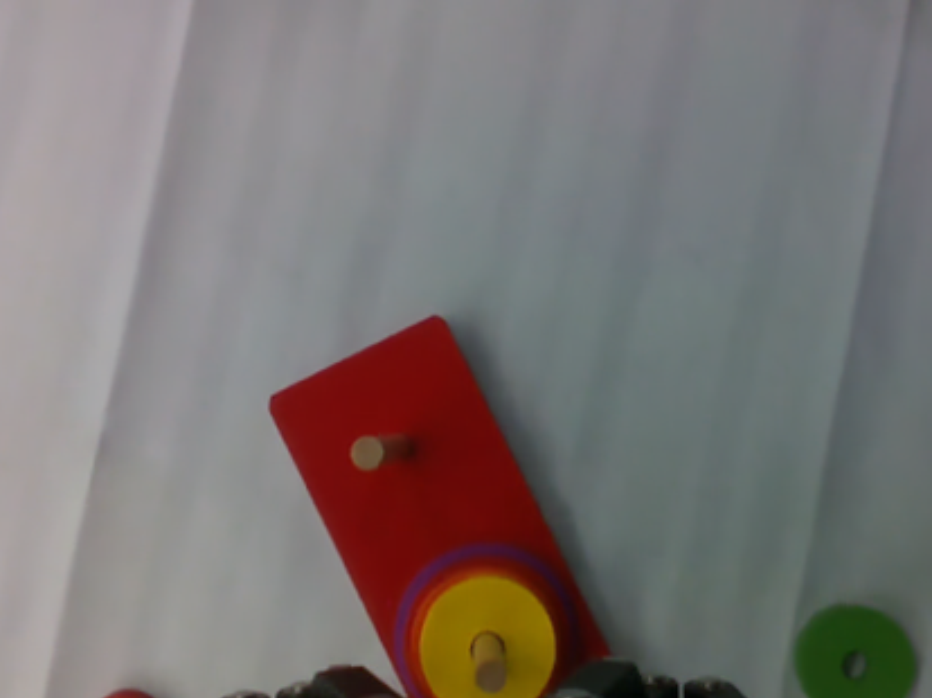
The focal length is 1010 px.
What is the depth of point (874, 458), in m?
0.311
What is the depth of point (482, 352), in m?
0.312
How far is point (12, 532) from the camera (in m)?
0.307
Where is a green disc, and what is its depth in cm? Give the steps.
Pixel: (854, 645)
Edge pixels: (795, 665), (915, 665)
Apparent size = 915 - 795 = 120 px
Physical size: about 3.5 cm
Distance from the camera = focal length * physical size / apparent size = 1010 * 3.5 / 120 = 29.5 cm
